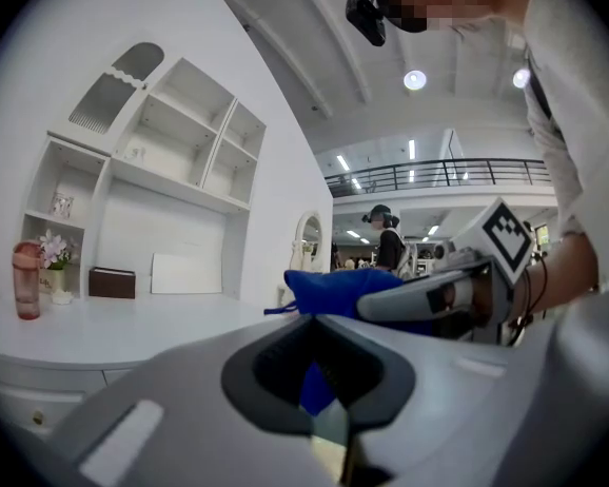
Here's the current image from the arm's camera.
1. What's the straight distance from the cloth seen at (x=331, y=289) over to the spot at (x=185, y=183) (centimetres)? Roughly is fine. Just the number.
76
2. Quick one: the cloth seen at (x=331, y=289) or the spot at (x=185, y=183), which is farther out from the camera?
spot at (x=185, y=183)
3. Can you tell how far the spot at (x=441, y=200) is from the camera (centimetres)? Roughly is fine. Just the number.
301
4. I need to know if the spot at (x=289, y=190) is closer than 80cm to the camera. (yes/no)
No.
